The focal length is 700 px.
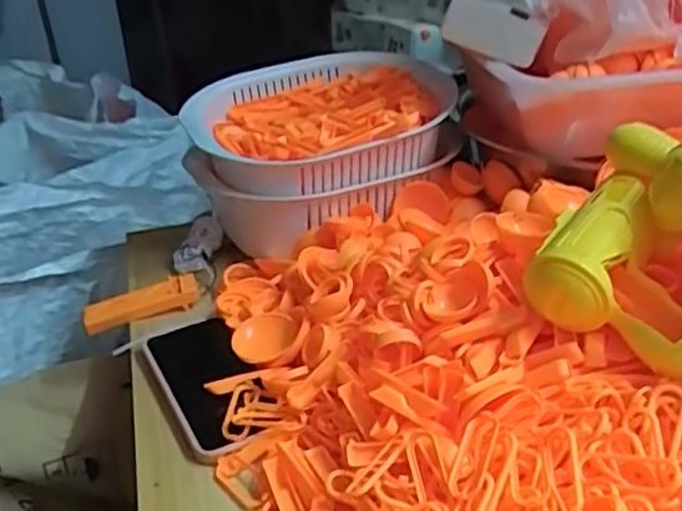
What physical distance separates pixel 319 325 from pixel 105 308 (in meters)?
0.247

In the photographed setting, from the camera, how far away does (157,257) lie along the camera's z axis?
820 millimetres

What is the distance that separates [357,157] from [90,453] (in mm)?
406

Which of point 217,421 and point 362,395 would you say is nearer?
point 362,395

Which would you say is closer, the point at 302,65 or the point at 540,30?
the point at 540,30

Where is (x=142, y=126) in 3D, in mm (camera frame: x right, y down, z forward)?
(-369, -240, 1302)

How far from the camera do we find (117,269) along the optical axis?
870 millimetres

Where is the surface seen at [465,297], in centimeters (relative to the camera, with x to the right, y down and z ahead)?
(8.7, 2.9, 49.2)

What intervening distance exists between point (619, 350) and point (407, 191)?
31.9cm

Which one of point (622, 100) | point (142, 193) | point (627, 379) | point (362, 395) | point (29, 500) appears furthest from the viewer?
point (142, 193)

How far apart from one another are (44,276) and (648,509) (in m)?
0.708

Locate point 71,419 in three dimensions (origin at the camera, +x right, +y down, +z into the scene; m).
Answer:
(-0.275, 0.167, 0.712)

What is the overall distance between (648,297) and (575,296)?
0.155 feet

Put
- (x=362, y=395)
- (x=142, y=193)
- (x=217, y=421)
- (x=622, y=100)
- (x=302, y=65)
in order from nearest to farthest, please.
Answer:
(x=362, y=395)
(x=217, y=421)
(x=622, y=100)
(x=302, y=65)
(x=142, y=193)

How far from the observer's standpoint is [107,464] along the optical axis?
713mm

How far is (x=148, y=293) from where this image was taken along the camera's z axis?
2.220 feet

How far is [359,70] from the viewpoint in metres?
0.827

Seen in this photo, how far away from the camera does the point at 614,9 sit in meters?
0.599

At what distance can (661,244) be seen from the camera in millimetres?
466

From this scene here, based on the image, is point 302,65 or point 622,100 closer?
point 622,100

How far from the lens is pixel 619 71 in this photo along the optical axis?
0.636 metres

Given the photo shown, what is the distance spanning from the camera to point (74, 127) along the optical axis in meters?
1.370

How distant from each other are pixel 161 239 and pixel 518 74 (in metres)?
0.449
